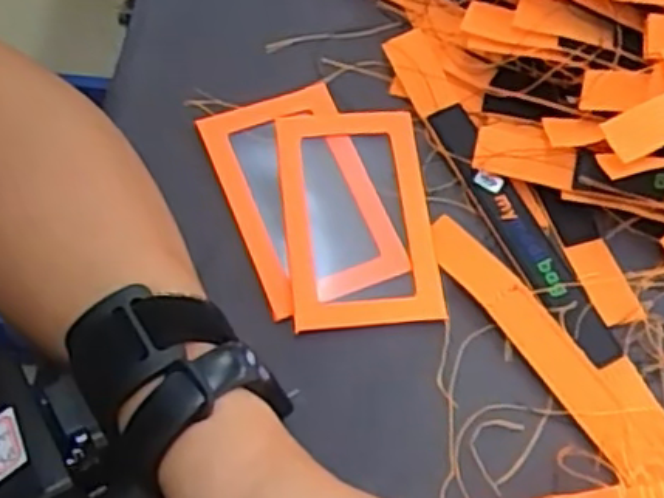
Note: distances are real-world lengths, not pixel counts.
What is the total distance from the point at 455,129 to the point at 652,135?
0.298 ft

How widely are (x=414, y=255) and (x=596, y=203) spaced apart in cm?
8.5

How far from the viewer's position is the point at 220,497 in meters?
0.25

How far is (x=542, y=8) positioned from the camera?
1.251 feet

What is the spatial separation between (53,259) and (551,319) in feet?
0.65

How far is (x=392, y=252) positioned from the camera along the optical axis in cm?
37.6

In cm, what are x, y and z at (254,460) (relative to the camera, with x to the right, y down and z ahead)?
(-2.3, 6.3, 25.8)

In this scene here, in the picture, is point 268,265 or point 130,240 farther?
point 268,265

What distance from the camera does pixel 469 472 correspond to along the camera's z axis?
33.6cm

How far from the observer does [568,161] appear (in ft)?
1.24

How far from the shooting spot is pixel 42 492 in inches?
10.70

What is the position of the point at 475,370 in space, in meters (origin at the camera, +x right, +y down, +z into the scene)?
(0.059, 0.050, 0.355)

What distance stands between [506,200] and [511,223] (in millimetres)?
11

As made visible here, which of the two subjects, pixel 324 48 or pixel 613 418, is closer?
pixel 613 418

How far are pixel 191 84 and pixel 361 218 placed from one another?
0.345 ft

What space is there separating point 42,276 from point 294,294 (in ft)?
0.35

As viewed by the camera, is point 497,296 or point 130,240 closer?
point 130,240

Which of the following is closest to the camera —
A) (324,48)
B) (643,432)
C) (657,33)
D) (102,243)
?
(102,243)

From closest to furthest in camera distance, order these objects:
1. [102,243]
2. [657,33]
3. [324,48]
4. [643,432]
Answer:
[102,243] → [643,432] → [657,33] → [324,48]

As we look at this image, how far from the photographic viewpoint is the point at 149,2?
1.426 ft

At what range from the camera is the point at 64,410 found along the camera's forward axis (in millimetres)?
295

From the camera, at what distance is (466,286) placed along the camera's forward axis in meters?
0.37

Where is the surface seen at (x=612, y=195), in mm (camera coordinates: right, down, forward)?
(123, -23, 376)
